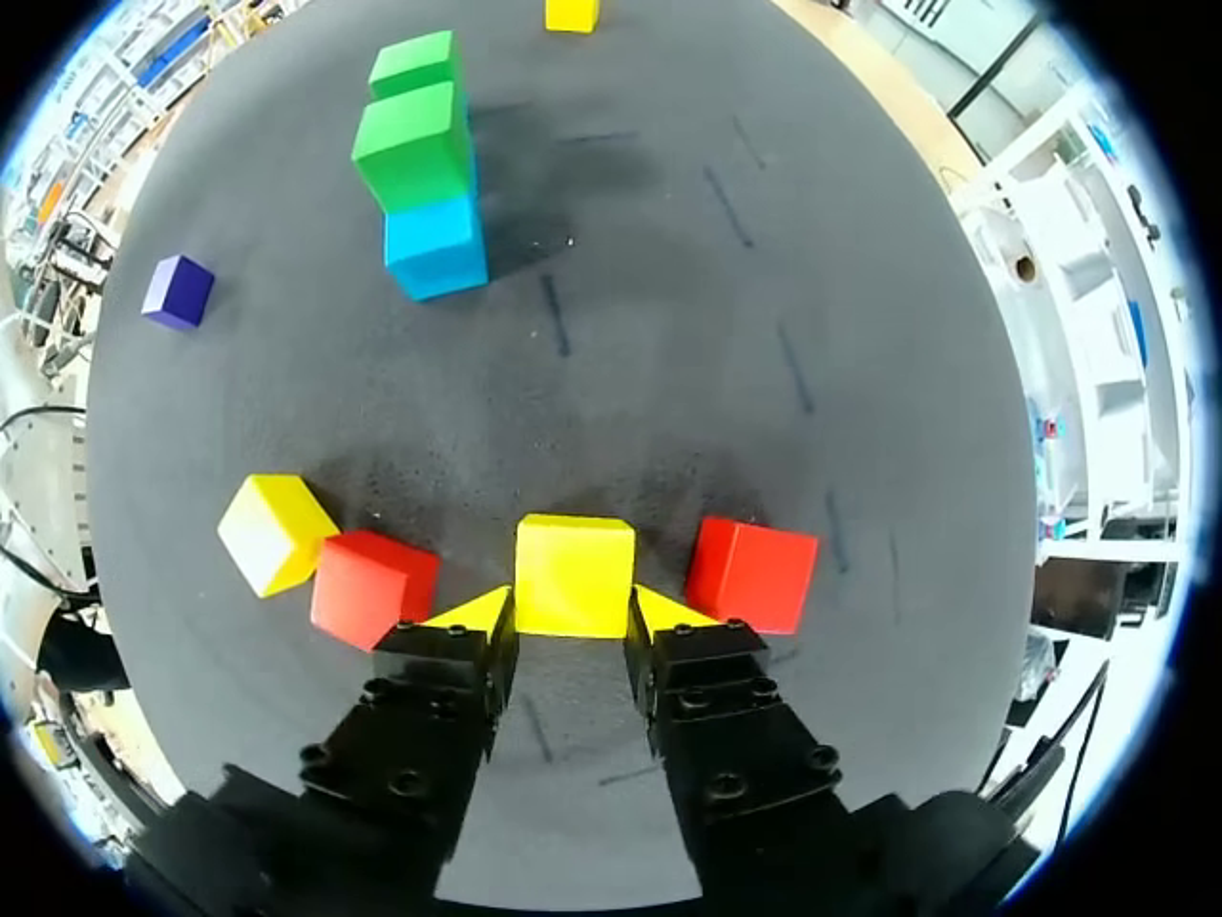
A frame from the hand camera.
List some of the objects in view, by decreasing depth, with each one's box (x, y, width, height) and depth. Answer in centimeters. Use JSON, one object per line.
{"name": "blue cube", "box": [384, 195, 105, 107], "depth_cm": 10.7}
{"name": "red cube", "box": [685, 518, 134, 116], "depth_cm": 9.8}
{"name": "red cube", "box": [311, 531, 130, 120], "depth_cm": 9.5}
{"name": "green cube", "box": [351, 82, 123, 132], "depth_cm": 8.0}

